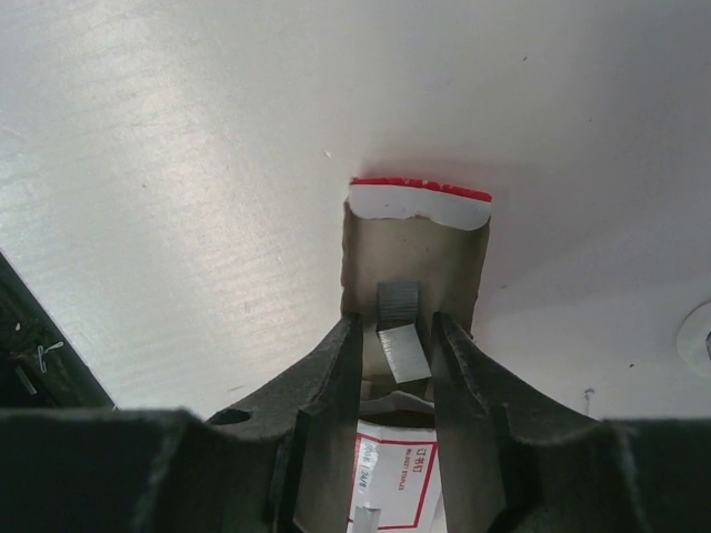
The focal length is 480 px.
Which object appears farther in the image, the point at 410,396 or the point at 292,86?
the point at 410,396

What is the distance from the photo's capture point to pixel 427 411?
15.4cm

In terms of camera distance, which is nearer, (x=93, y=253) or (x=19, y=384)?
(x=93, y=253)

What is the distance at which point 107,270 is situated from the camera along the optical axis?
14.6cm

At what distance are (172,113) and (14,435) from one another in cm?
10.7

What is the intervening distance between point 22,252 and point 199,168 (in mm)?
58

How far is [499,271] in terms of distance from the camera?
14.3 centimetres

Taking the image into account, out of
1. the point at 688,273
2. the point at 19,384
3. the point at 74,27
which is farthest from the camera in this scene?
the point at 19,384

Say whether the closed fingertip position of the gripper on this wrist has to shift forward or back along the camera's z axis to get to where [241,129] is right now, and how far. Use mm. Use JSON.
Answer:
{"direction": "back", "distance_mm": 21}

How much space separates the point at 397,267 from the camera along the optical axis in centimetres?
14.1

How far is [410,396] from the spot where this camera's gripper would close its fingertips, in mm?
27

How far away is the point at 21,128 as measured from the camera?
0.425 ft

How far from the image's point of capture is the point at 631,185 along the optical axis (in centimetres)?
13.0

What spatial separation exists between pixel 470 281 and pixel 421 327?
2.1 centimetres

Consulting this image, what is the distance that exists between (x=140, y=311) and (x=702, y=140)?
17.2 centimetres

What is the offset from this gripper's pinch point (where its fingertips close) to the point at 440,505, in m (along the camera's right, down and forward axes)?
(0.018, 0.069, 0.021)

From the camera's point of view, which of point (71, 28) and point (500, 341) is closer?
point (71, 28)

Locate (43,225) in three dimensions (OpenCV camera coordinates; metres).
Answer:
(-0.086, -0.011, 0.140)

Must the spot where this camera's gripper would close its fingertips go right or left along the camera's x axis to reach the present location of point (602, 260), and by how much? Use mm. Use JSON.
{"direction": "right", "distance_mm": 63}

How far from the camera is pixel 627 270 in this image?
14.1 cm

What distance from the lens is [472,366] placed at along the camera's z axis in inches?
3.79

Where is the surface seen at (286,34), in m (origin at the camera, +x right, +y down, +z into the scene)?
(-0.017, -0.056, 0.118)

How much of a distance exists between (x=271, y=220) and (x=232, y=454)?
0.101m

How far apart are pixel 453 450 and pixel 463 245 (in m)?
0.064

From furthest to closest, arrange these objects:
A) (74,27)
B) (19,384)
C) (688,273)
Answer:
(19,384) → (688,273) → (74,27)

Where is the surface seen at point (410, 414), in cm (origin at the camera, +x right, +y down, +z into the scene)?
(1.8, 4.8, 15.3)

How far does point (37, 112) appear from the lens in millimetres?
128
